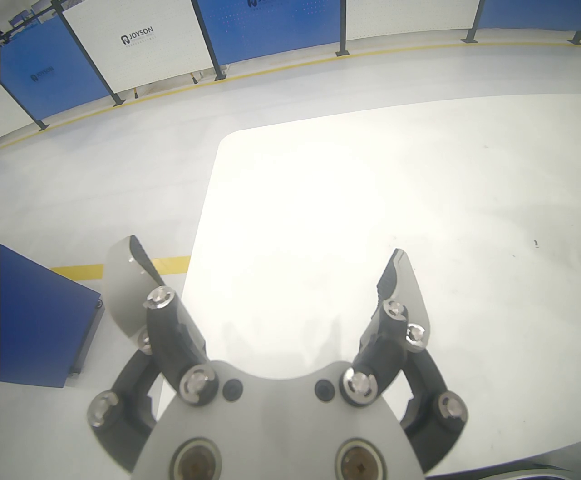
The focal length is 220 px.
> What is the depth value of the point at (221, 37) in metres? Reply in plain English.
The estimated depth of the point at (221, 37) from the camera is 2.22 metres.
> What's the camera depth reading for the point at (505, 78) in metres? Reply in plain English.
The point at (505, 78) is at a depth of 1.65 metres.
> Distance between the point at (120, 147) and the point at (332, 76) please
(in metres) Reply in plain English.
The straight-line distance between the point at (120, 147) and the point at (332, 76) is 2.22 metres.
> Could you estimate how far the point at (375, 391) is from the camera in metres? Reply in plain English.
The estimated depth of the point at (375, 391) from the camera is 0.06 metres.
> Find the distance between the point at (224, 99) and the camera. (in metres) Reply in plain English.
The point at (224, 99) sits 2.25 metres from the camera.
